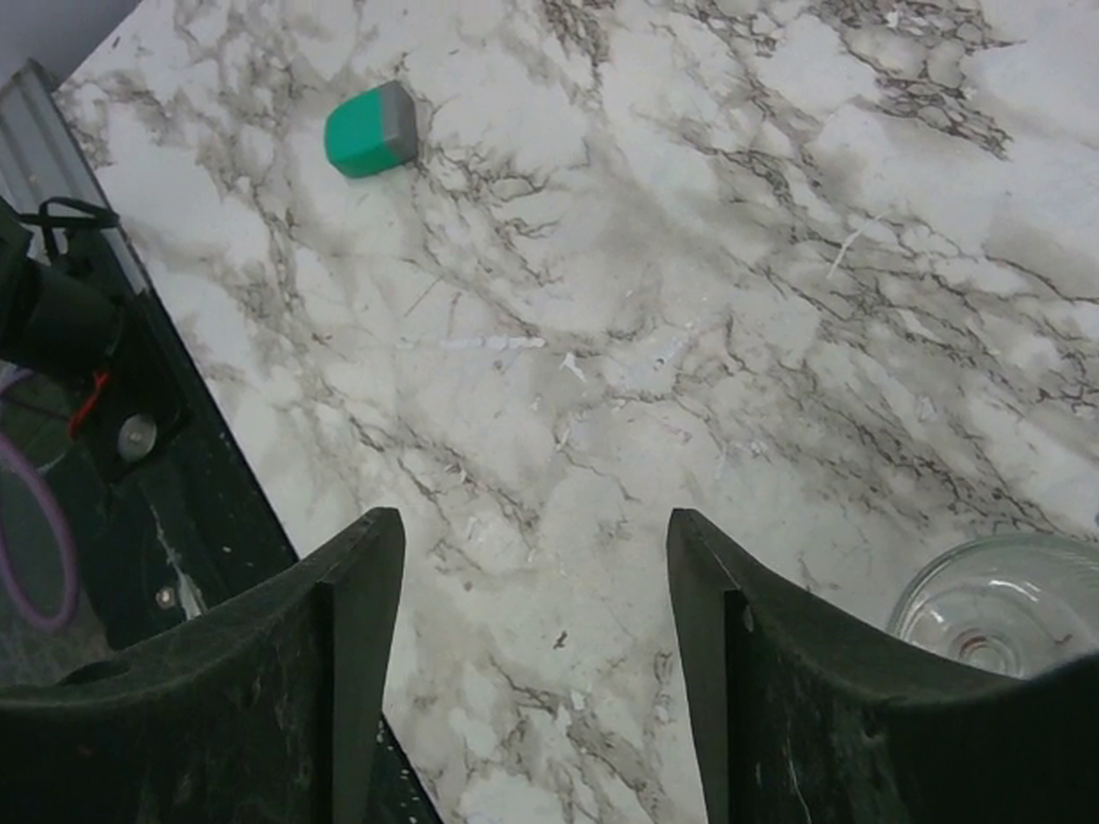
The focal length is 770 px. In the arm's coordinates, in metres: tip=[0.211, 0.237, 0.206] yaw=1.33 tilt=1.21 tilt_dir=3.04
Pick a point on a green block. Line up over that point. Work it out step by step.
Green block: pixel (370, 139)
Going straight down, the gripper lands at: (708, 603)
Error right in the picture: about -0.167 m
Error up in the picture: about 0.259 m
Picture right, in the arm's axes = (cos(yaw), sin(yaw)) = (cos(1.33), sin(1.33)) = (0.238, 0.971)
Picture up, in the arm's axes = (-sin(yaw), cos(yaw)) = (-0.971, 0.238)
Move = error right * picture right + error up * picture up = -0.167 * (0.238, 0.971) + 0.259 * (-0.971, 0.238) = (-0.291, -0.101) m
Goal = tip + move = (0.211, 0.237) + (-0.291, -0.101) = (-0.080, 0.136) m
Length of the move = sqrt((-0.291)^2 + (-0.101)^2) = 0.308 m
Lined up to begin with (within 0.02 m)? 0.308 >= 0.02, so no
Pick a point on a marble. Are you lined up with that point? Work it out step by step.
Marble: pixel (781, 264)
Going straight down, the gripper lands at: (708, 603)
Error right in the picture: about 0.044 m
Error up in the picture: about 0.150 m
Picture right, in the arm's axes = (cos(yaw), sin(yaw)) = (cos(1.33), sin(1.33)) = (0.238, 0.971)
Picture up, in the arm's axes = (-sin(yaw), cos(yaw)) = (-0.971, 0.238)
Move = error right * picture right + error up * picture up = 0.044 * (0.238, 0.971) + 0.150 * (-0.971, 0.238) = (-0.135, 0.078) m
Goal = tip + move = (0.211, 0.237) + (-0.135, 0.078) = (0.076, 0.315) m
Length of the move = sqrt((-0.135)^2 + 0.078^2) = 0.156 m
Lined up (within 0.02 m)? 0.156 >= 0.02, so no
